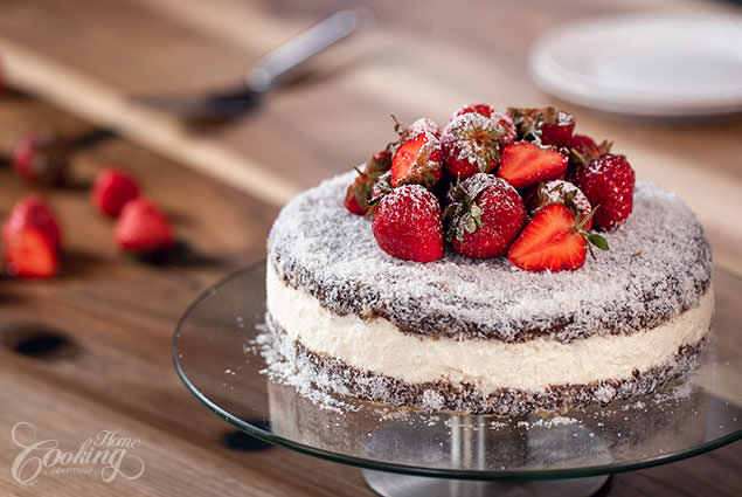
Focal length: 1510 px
(1) Of the spot at pixel (x=594, y=69) and the spot at pixel (x=132, y=27), is the latter farther from the camera?
Solution: yes
(2) Camera-to-metal cake server range in mm?
Solution: ~1276 millimetres
(3) Find the distance between the lamington cake at (x=491, y=270) and the camera. I need it in mm.
Solution: ~675 millimetres
